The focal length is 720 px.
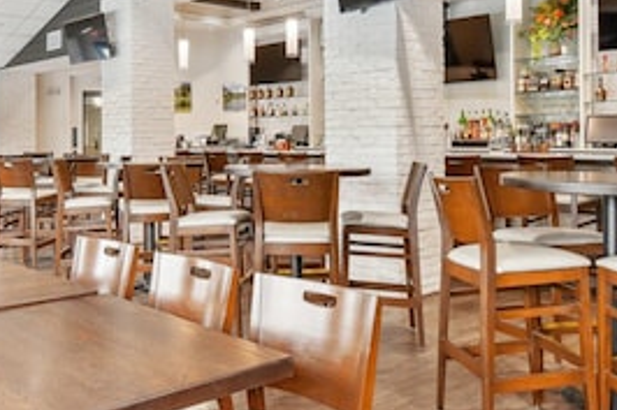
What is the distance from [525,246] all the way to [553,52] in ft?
19.1

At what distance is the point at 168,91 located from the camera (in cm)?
829

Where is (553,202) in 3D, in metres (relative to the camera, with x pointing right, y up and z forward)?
(1.29, 0.03, 4.05)

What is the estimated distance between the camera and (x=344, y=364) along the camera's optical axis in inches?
67.8

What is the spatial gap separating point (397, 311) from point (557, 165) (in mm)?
1519

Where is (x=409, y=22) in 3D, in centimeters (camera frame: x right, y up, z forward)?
(75, 141, 549)

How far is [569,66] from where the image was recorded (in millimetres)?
8313

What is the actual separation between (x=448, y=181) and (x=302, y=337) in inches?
61.4

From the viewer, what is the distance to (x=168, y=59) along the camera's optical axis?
832 cm

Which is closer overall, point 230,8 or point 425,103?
point 425,103

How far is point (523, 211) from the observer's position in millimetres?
3715

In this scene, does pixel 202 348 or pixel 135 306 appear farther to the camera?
pixel 135 306

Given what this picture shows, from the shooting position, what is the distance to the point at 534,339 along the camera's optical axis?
311 cm

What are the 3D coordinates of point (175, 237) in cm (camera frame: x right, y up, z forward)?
(-83, -19, 439)

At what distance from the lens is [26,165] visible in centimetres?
585

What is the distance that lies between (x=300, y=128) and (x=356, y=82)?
4.79m

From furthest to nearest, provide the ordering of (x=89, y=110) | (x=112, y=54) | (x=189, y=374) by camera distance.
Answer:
(x=89, y=110) > (x=112, y=54) > (x=189, y=374)

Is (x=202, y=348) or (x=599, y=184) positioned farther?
(x=599, y=184)

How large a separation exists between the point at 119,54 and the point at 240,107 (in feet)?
13.2

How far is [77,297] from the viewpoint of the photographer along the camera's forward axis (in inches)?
80.8

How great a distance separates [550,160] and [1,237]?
4469 mm

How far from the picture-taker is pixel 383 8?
17.9 ft

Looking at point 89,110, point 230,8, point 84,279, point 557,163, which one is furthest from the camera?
point 89,110
